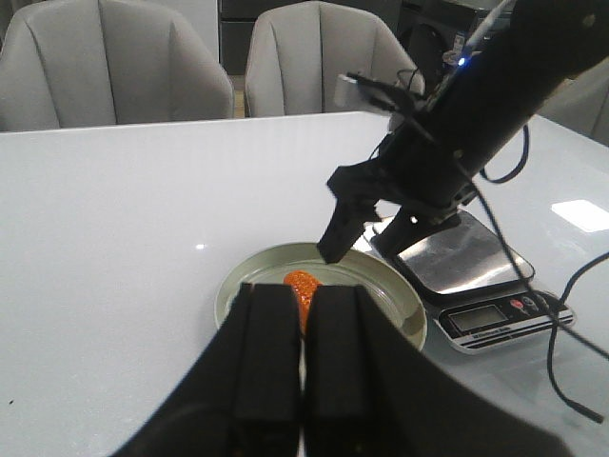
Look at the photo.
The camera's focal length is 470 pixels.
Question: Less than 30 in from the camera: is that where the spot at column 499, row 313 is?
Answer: Yes.

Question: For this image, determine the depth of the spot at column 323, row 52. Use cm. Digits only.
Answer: 123.3

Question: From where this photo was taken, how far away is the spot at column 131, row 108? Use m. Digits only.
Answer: 1.082

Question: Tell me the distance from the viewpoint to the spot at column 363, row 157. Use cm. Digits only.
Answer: 79.7

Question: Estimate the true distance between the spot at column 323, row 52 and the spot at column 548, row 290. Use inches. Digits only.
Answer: 36.0

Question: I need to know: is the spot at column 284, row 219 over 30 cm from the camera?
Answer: Yes.

